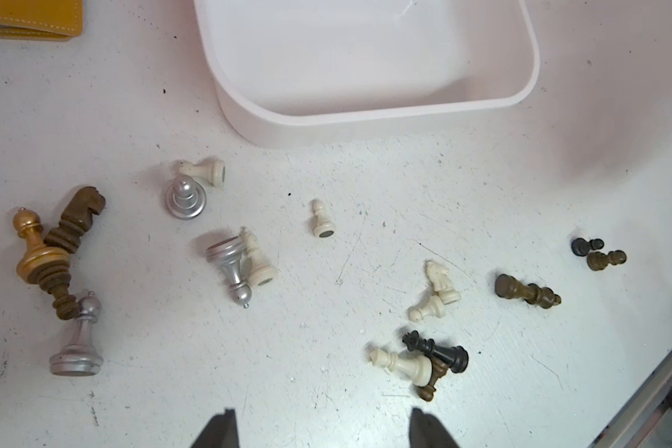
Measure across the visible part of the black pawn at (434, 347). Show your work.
Physical size ≈ 4.6 cm
Edge pixels: (407, 334), (467, 364)
Apparent size = √((467 - 407)² + (364 - 334)²) = 67 px
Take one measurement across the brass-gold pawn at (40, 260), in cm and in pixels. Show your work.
Physical size ≈ 5.7 cm
Edge pixels: (14, 228), (78, 308)
Apparent size = √((78 - 14)² + (308 - 228)²) = 102 px
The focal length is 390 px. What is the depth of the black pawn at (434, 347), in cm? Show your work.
Distance = focal length · physical size / apparent size = 390 · 4.6 / 67 = 26.8 cm
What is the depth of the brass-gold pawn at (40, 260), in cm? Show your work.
Distance = focal length · physical size / apparent size = 390 · 5.7 / 102 = 21.8 cm
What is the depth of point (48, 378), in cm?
21.4
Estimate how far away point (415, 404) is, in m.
0.269
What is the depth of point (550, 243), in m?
0.336
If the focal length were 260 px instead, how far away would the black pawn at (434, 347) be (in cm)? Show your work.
Distance = focal length · physical size / apparent size = 260 · 4.6 / 67 = 17.9 cm
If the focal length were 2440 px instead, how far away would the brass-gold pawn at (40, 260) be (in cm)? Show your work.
Distance = focal length · physical size / apparent size = 2440 · 5.7 / 102 = 136.4 cm
